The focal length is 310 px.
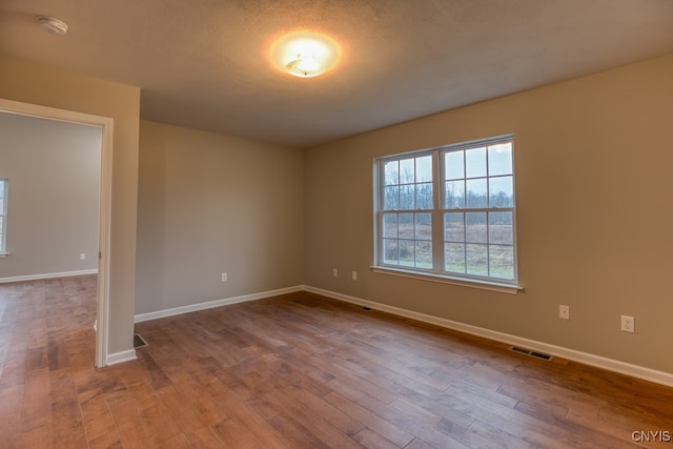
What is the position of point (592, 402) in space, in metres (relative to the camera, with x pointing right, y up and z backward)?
(1.72, -1.19, -2.10)

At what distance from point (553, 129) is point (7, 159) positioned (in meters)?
8.77

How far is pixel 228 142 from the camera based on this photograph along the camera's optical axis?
458cm

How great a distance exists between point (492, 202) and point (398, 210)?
3.96ft

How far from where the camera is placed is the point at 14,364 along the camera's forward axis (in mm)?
2660

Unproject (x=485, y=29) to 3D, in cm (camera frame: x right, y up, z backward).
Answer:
(96, 126, -203)

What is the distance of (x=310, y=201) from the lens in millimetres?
5375

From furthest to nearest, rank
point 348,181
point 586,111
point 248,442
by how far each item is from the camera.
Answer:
point 348,181
point 586,111
point 248,442

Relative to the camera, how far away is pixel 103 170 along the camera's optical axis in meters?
2.66

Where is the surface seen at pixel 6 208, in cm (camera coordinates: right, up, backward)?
(-632, 30, -601)

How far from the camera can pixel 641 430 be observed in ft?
5.97

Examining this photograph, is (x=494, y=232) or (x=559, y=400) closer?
(x=559, y=400)

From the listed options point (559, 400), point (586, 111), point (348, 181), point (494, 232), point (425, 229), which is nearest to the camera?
point (559, 400)

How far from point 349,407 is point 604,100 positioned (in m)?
3.12

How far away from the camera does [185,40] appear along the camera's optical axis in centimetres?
214

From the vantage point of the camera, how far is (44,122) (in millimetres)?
6219

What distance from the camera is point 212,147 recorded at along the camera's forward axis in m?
4.43

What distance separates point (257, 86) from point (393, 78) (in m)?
1.24

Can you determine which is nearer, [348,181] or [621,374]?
[621,374]

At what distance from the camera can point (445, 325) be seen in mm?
3580

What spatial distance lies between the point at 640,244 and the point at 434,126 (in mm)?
2166

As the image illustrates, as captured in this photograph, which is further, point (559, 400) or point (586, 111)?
point (586, 111)

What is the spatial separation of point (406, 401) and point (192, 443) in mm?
1333
